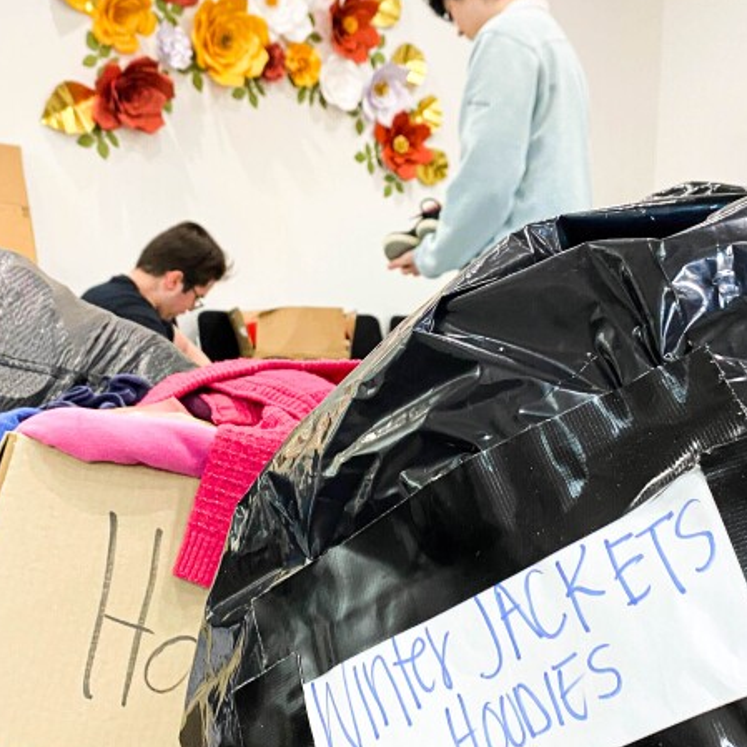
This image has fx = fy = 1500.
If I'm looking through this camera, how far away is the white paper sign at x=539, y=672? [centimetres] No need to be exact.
~88 cm.
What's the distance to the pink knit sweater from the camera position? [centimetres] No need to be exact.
~121 cm.
